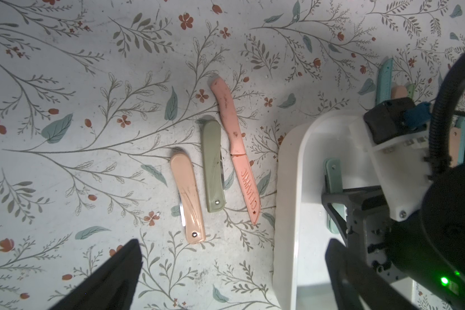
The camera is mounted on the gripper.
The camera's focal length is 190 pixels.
### How much more forward travel do the fingers need to be level with the pink ceramic knife near (x=240, y=153)?
(a) 134 mm (b) 255 mm (c) 71 mm (d) 37 mm
a

### Is the gripper lined up with the pink ceramic knife near (x=240, y=153) to within 50 mm?
(a) Yes (b) No
a

### What distance along the pointing axis separates the jaws from the pink folding knife near (x=188, y=197)?
(a) 194 mm (b) 380 mm (c) 99 mm
c

### lateral delta fingertips to the green folding knife near (x=212, y=165)
(a) left: 23 mm (b) right: 23 mm
a

### Along the approach direction, how far is the green folding knife near (x=212, y=165) past the fingertips?
(a) 53 mm (b) 80 mm (c) 120 mm
c

